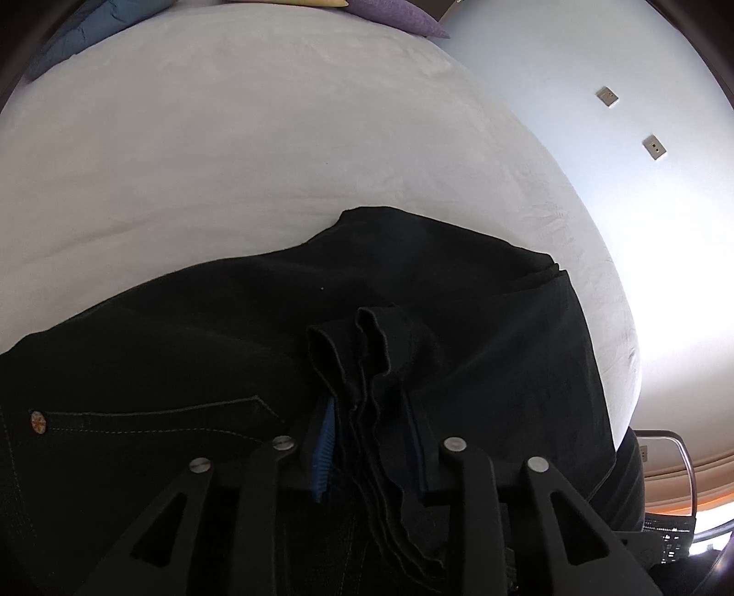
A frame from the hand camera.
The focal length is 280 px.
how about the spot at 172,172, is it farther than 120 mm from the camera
yes
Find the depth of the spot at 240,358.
119 mm
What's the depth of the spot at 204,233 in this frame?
148 mm
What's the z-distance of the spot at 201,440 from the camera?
100 mm
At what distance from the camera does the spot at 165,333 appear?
110 mm
